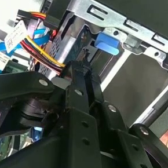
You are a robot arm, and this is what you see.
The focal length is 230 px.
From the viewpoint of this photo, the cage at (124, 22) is 5.6 inches away.
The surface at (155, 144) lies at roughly 4.4 inches from the camera.
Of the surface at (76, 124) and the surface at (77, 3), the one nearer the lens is the surface at (76, 124).
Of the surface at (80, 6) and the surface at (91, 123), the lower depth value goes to the surface at (91, 123).
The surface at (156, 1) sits 5.2 inches from the camera.
